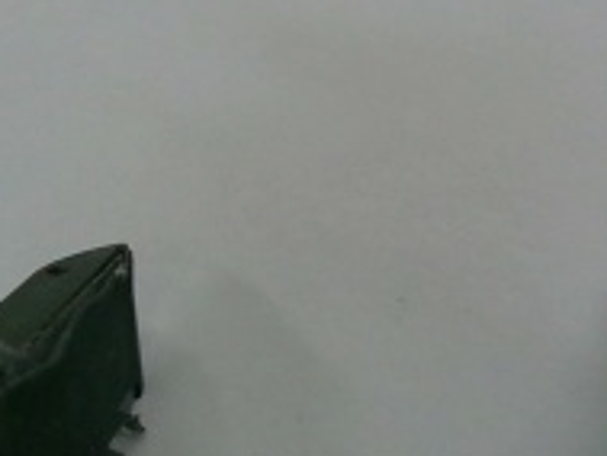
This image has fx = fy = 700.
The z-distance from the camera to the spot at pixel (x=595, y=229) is 115 millimeters.
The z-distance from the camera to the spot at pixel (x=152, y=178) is 124 millimeters.
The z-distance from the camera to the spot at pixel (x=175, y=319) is 111 millimeters.
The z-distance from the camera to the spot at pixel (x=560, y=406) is 101 millimeters.
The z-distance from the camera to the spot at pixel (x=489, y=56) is 135 millimeters.
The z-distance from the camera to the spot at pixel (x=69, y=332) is 72 millimeters.
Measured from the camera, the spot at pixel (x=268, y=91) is 133 millimeters away.
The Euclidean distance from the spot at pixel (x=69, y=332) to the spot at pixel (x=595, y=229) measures 85 millimeters.
